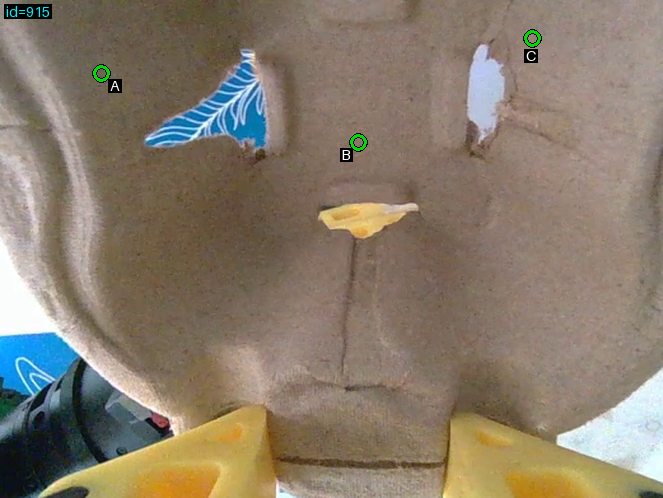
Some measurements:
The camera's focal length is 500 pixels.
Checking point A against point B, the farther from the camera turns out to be point B.
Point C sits 0.08 metres from the camera.
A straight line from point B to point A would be 0.05 metres long.
